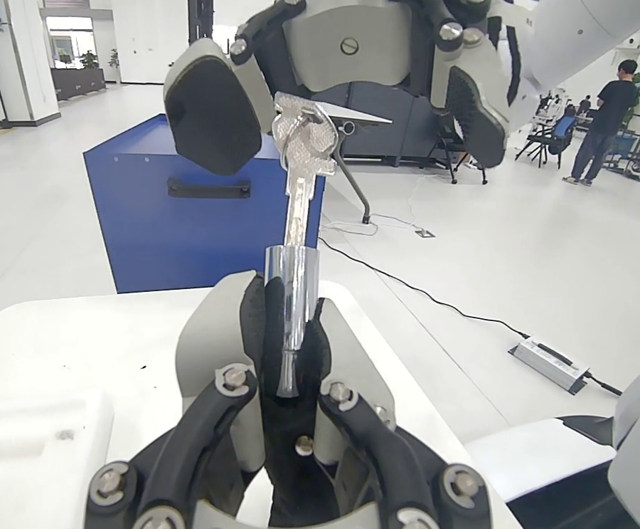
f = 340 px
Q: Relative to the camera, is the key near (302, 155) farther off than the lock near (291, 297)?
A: yes
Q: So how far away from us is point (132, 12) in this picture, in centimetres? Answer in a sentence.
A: The camera sees point (132, 12) at a depth of 576.6 cm.
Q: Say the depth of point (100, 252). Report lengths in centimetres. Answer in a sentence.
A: The distance from the camera to point (100, 252) is 189.5 cm.
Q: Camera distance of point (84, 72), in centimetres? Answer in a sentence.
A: Along the camera's viewing axis, point (84, 72) is 606.3 cm out.
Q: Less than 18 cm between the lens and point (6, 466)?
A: no
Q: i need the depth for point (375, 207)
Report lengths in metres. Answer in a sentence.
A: Measured from the camera, point (375, 207) is 3.168 m away.
